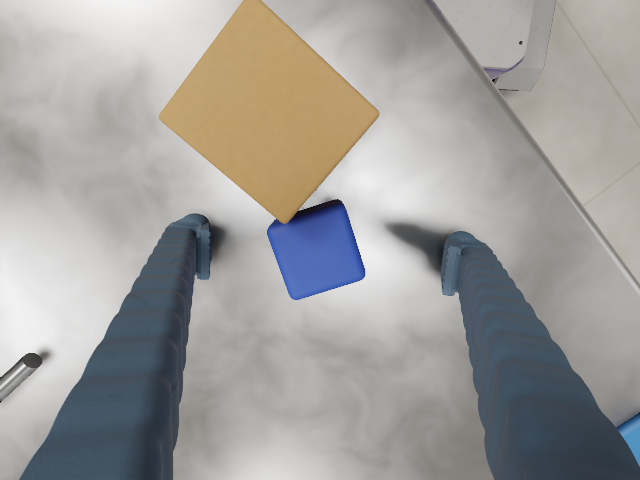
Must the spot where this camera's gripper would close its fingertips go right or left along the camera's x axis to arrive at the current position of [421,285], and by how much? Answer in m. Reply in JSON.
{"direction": "right", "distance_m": 0.081}

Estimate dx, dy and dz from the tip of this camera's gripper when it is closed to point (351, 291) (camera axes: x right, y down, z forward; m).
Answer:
(0.021, 0.036, 0.008)

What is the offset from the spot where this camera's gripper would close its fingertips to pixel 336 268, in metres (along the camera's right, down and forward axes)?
(0.006, 0.012, -0.043)

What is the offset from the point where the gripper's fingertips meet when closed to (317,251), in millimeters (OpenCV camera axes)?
(-8, 0, -45)

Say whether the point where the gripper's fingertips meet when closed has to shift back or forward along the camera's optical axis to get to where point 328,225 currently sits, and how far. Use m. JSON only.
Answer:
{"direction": "back", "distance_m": 0.049}

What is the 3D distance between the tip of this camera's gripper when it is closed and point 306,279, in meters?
0.05

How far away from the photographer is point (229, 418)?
1.109ft

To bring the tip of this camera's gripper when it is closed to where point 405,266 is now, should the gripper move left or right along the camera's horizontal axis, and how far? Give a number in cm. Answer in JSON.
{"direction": "right", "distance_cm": 6.6}

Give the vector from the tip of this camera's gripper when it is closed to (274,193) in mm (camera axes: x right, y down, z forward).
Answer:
(-34, -37, -80)

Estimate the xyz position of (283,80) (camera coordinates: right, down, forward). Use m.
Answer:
(-0.021, -0.092, 0.209)

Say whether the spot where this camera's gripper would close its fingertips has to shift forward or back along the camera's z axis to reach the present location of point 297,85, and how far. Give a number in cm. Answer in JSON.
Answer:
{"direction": "back", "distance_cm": 9.3}

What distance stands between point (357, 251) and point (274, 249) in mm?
60

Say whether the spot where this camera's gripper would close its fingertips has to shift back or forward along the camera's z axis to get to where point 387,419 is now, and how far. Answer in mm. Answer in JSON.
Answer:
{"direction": "forward", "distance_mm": 34}

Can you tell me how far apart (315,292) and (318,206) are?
0.07 meters

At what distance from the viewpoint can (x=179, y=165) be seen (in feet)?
0.95

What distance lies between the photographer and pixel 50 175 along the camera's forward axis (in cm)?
29.3

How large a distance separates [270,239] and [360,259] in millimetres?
66

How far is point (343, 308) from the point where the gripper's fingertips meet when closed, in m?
0.05

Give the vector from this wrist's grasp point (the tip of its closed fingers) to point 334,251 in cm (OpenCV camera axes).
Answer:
(0.4, 0.0, -4.5)

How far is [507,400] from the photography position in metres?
0.10
